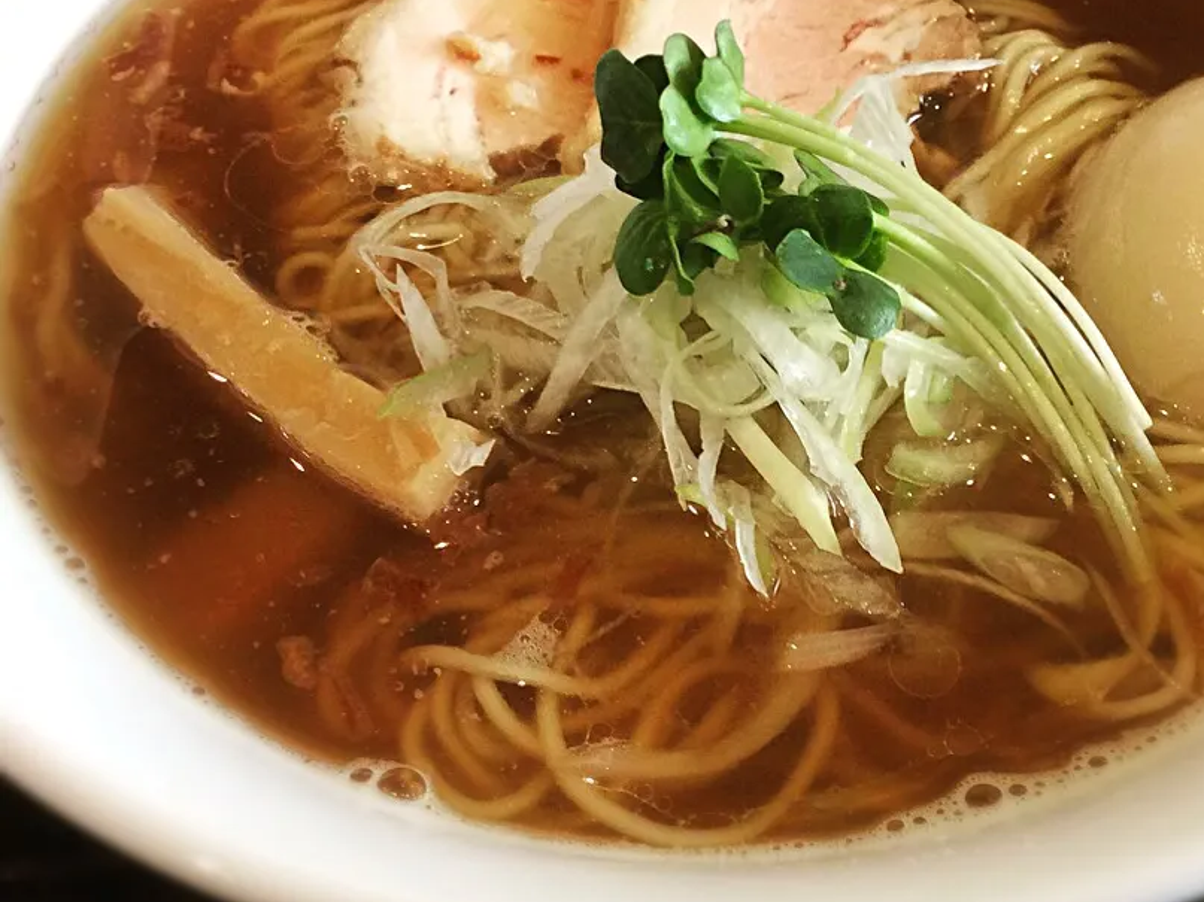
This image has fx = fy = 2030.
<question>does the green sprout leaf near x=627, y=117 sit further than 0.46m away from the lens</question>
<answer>no</answer>
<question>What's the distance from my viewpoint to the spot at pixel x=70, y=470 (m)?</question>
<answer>0.255</answer>
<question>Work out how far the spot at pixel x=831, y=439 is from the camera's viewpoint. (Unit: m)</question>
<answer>0.245</answer>
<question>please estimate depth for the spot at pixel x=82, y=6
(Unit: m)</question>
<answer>0.298</answer>
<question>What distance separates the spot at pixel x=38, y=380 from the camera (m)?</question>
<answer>0.263</answer>
